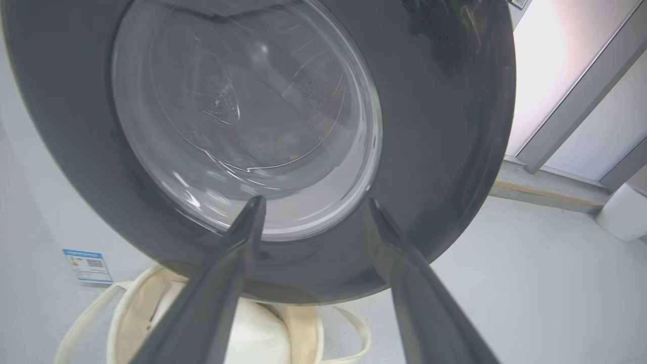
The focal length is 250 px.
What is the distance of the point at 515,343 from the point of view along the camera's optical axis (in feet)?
2.594

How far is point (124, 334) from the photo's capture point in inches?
13.75

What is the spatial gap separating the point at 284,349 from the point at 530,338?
0.910 metres

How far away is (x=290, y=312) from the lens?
1.575 feet

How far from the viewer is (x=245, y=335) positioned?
1.564 ft

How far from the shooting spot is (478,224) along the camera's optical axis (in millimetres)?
1283

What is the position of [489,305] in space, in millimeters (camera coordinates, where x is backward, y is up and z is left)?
(-888, -475, -612)

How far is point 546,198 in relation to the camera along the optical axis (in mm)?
1681

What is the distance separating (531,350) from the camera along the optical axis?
785 mm

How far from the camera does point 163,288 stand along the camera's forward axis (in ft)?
1.515

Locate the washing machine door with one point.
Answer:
(445,152)

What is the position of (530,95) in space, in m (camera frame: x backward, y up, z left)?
(-1.420, 0.477, -1.234)
